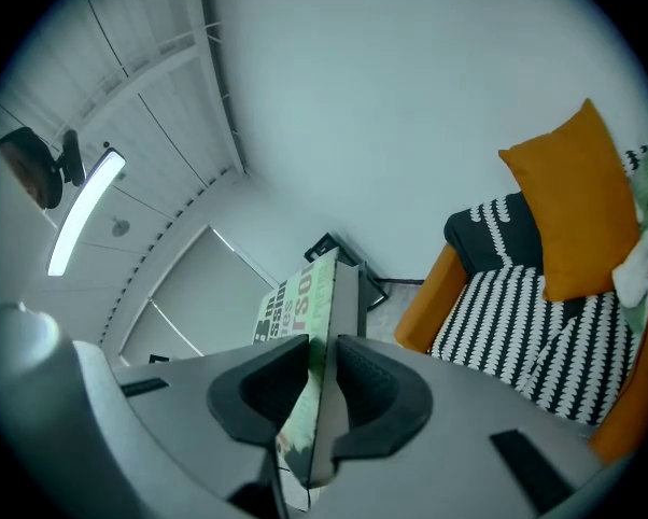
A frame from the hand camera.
Could you work out the distance between the point at (x=238, y=192) and the book at (x=304, y=303)? Answer: 292.5 centimeters
The book at (x=304, y=303) and the point at (x=349, y=173): which one is nearer to the camera? Answer: The book at (x=304, y=303)
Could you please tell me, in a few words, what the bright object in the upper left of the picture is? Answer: A glowing ceiling light
Tell me if the point at (x=193, y=162) is nearer to the camera than 85 centimeters. Answer: No
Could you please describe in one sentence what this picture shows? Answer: A wide-angle view of a room shows a gripper around a boxy item with printed lettering, with a cushioned armchair to the right and a lit ceiling lamp to the upper left.
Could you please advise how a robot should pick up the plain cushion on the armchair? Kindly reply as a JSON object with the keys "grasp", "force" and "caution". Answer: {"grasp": "pinch the cushion by its upper corner or edge", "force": "gentle but firm, as it is soft", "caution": "avoid catching the patterned fabric beneath it"}
